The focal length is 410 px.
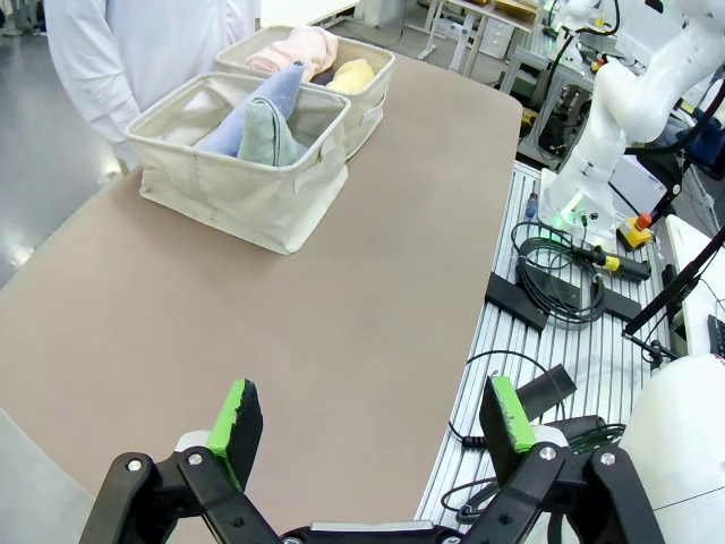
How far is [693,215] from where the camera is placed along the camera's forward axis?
2765mm

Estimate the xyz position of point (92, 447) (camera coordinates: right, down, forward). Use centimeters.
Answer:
(-29.1, 18.4, 35.0)

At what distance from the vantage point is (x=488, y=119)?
2.921 feet

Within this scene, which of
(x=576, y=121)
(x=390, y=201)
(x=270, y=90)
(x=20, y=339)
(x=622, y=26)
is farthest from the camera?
(x=576, y=121)

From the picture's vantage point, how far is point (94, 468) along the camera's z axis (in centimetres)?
33.7

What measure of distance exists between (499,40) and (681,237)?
3539 mm

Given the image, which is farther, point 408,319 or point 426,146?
point 426,146

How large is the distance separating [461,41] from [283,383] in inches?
93.79

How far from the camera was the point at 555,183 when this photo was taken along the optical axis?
36.92 inches

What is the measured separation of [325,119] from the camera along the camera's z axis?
0.61 meters

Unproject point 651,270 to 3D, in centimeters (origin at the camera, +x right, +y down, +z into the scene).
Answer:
(75.1, -1.7, 87.4)

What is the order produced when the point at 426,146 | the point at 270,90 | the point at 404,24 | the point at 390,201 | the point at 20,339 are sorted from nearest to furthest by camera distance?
1. the point at 20,339
2. the point at 270,90
3. the point at 390,201
4. the point at 426,146
5. the point at 404,24

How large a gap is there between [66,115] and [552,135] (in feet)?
10.54

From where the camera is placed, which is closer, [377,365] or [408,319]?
[377,365]

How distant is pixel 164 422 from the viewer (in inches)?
15.27

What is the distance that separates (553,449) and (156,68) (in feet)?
2.64

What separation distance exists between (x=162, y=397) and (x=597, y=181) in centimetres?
95.9

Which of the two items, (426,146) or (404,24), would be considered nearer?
(426,146)

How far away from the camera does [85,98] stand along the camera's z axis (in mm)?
546

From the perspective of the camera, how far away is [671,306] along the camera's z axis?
819 mm

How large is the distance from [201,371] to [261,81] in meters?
0.45

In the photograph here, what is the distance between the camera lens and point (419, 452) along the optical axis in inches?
16.49

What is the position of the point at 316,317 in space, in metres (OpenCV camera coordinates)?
(-0.054, 0.050, 0.500)
